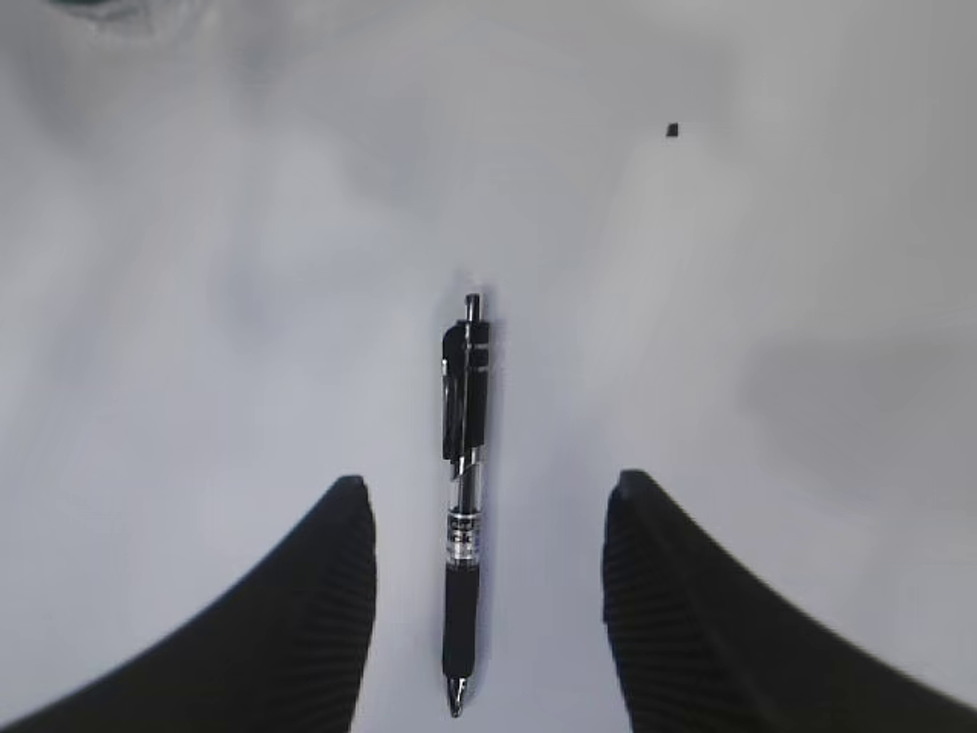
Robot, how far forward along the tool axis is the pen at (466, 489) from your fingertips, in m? 0.108 metres.
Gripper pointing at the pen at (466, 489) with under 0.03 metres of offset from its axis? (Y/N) N.
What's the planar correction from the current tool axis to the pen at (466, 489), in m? 0.004 metres left; 0.077 metres down.
